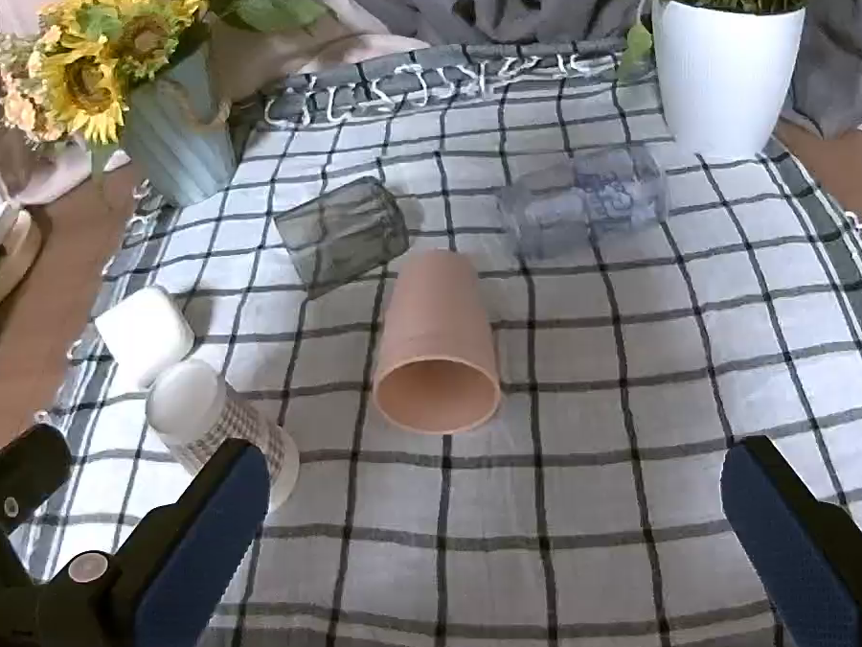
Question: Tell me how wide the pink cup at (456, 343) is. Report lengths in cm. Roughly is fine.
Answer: 7 cm

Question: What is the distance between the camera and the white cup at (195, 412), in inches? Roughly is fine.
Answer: 12 in

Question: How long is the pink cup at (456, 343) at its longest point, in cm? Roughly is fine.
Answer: 12 cm

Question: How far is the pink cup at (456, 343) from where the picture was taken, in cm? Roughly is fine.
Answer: 33 cm

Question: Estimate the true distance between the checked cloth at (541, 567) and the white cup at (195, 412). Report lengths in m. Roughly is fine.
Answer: 0.21 m

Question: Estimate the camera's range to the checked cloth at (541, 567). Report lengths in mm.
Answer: 300 mm

